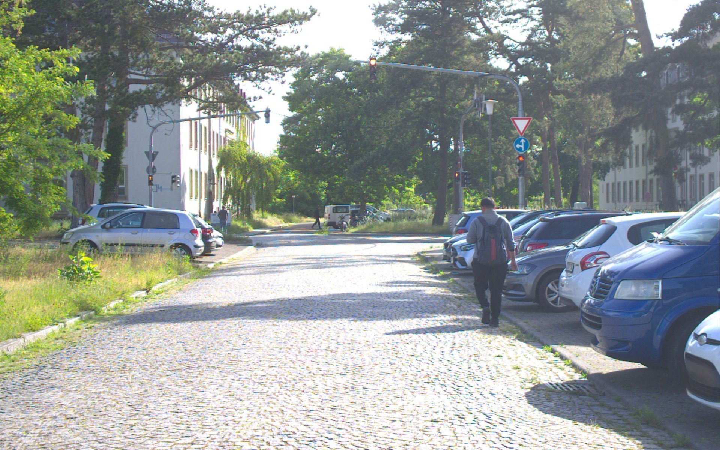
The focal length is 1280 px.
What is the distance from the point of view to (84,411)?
9875mm

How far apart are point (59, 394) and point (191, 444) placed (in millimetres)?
3071

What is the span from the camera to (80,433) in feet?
29.0

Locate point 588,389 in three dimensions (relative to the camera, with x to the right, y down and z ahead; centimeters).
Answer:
(213, 154, 1184)

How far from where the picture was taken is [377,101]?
77149 mm

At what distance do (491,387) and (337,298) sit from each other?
33.8ft

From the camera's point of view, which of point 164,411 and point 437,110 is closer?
point 164,411

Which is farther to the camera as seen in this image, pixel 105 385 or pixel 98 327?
pixel 98 327

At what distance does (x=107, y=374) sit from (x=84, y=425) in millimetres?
3065

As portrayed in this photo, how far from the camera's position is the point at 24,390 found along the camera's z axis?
11.4 metres

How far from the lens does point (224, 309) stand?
19492 mm

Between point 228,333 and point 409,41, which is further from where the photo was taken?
point 409,41

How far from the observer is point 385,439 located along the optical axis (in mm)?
8636

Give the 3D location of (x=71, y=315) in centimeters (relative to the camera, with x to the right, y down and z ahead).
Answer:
(-386, 127, 1730)

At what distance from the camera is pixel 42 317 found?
1617cm

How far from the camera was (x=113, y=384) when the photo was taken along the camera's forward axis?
11.4 meters

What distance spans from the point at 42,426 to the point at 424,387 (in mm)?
3500

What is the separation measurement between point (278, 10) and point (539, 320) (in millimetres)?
38901

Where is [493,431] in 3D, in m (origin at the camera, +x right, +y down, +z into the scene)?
(0.97, 1.49, 9.14)

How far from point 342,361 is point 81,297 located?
26.6 feet

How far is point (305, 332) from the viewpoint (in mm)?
15667

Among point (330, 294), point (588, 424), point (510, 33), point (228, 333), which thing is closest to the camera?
point (588, 424)

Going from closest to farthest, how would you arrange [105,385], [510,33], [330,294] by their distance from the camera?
1. [105,385]
2. [330,294]
3. [510,33]
